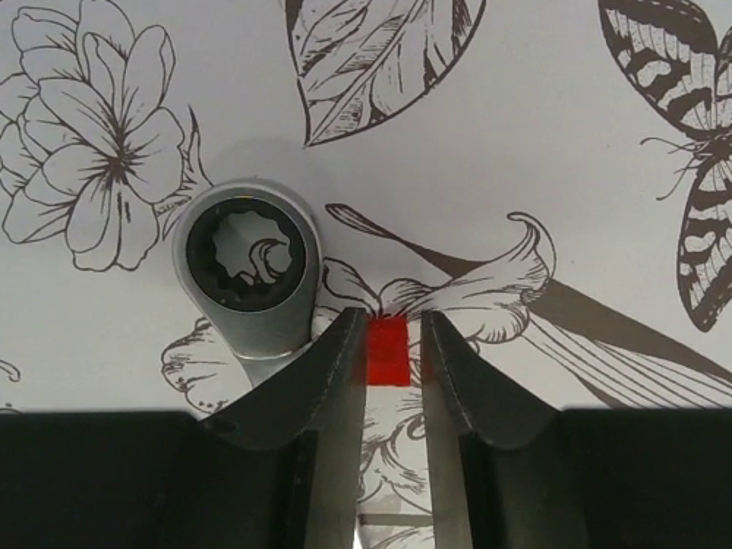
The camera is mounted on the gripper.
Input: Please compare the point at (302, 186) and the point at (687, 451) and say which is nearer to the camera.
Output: point at (687, 451)
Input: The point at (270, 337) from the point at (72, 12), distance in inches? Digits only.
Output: 3
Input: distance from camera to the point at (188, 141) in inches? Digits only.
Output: 5
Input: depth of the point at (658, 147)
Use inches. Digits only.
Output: 5
